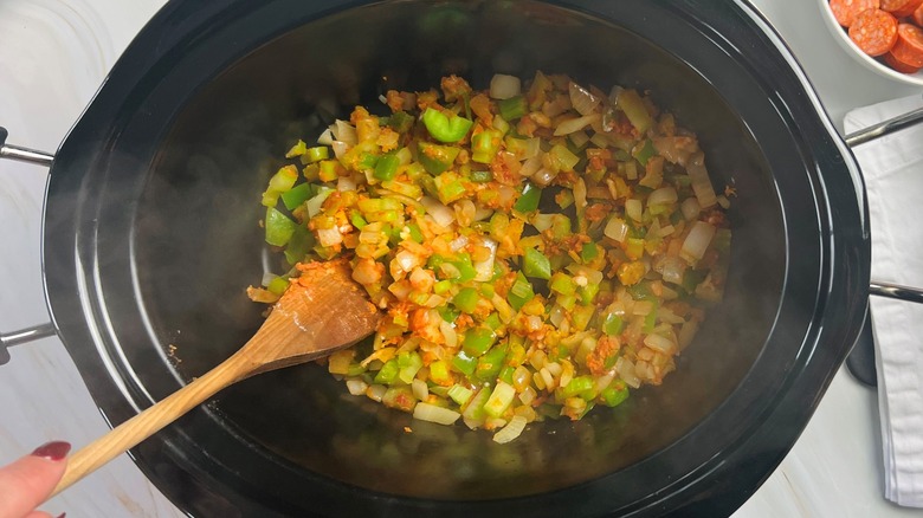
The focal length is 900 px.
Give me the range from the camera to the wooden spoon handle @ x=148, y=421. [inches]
Maybe 13.8 in.

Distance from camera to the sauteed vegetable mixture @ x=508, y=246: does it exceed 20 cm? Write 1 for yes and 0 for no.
1

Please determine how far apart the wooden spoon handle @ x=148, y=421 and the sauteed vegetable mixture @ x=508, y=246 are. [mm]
roughly 195 mm

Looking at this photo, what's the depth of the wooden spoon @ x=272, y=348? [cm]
Estimated at 40.2 cm.

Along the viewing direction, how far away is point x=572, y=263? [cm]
Point x=572, y=263 sits about 46.6 cm away.

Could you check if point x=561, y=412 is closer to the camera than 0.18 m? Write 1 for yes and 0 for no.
0

